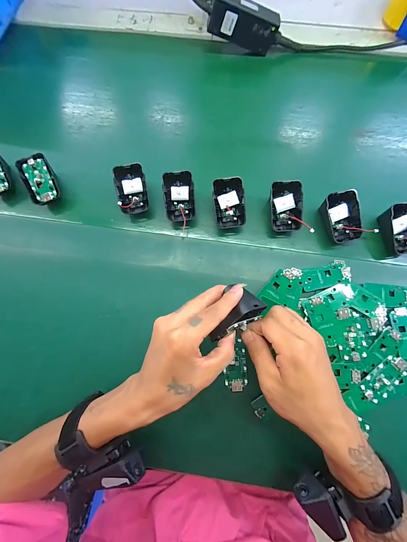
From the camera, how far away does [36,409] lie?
338 mm

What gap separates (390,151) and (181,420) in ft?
1.700

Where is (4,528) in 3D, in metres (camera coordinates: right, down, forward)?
(-0.174, 0.225, 0.215)

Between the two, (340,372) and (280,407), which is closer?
(280,407)

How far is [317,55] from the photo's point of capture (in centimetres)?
45.7

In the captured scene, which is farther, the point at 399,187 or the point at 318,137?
the point at 318,137

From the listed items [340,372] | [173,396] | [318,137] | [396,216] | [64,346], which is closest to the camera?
[173,396]

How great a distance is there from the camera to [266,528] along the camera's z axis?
340mm

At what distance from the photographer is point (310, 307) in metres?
0.319

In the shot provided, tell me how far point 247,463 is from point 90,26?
2.599 feet

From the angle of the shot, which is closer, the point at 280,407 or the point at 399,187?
the point at 280,407

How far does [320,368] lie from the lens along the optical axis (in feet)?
0.736

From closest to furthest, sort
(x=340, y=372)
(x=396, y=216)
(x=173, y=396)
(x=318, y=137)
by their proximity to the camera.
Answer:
(x=173, y=396), (x=340, y=372), (x=396, y=216), (x=318, y=137)

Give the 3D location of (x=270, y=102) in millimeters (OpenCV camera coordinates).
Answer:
(130, -326, 476)

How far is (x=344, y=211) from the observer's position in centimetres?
35.1

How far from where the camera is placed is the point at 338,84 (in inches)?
18.48

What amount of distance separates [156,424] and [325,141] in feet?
1.734

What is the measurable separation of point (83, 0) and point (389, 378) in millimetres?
866

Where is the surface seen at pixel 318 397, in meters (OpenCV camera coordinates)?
(0.102, 0.112, 0.219)

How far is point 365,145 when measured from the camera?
41.9cm

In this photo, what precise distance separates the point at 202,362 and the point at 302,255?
0.214m

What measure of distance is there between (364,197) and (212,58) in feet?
1.289

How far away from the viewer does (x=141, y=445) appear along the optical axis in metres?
0.293
